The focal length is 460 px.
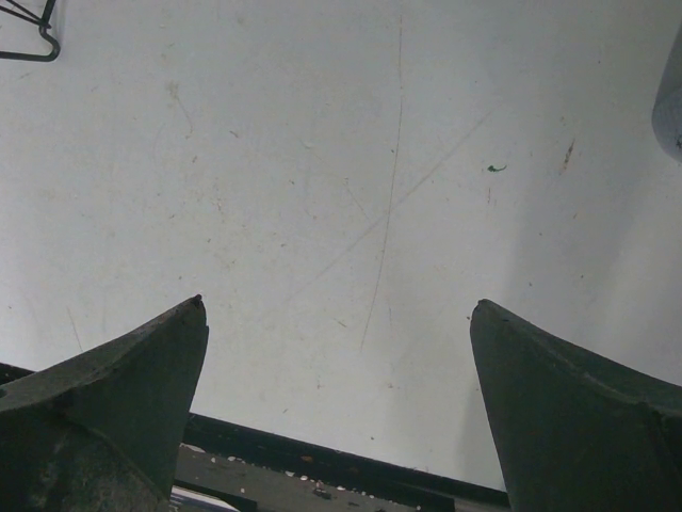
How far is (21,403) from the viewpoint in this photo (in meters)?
0.07

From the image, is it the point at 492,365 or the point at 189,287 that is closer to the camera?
the point at 492,365

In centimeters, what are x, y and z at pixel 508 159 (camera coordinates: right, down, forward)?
(11.4, -6.5, 31.1)

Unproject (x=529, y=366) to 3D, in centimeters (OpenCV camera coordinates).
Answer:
(4.3, 2.5, 10.3)

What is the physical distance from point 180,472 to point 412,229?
0.31 meters

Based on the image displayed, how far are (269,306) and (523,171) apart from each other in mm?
214

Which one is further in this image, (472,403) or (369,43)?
(472,403)

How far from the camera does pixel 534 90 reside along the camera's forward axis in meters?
0.30

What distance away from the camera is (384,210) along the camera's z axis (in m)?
0.33

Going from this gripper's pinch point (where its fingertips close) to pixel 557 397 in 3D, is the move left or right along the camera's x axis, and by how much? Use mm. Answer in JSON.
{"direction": "right", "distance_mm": 44}

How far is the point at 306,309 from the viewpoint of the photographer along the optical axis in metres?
0.36

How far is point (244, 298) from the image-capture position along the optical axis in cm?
36.9

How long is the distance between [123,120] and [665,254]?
0.40 m

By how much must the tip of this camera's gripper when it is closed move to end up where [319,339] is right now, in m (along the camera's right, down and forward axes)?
(-0.016, 0.050, 0.218)

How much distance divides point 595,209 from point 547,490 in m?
0.26

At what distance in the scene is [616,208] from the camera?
0.31 metres

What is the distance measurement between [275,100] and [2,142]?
0.764ft

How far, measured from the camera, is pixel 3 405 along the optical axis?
66 mm

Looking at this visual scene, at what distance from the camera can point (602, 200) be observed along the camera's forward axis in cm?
30.7

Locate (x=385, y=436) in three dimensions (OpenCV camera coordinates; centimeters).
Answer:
(3.7, 15.0, 38.0)

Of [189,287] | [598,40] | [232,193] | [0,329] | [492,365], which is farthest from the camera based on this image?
[0,329]

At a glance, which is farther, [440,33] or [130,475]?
[440,33]

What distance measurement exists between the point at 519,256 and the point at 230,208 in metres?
0.22

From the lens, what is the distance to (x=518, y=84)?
299 mm

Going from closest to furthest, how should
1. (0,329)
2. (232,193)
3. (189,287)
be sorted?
(232,193) < (189,287) < (0,329)

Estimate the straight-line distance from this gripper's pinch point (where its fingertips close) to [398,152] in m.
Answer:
0.20

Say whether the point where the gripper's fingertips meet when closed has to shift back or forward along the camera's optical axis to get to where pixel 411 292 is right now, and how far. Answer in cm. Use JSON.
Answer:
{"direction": "forward", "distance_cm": 19.6}
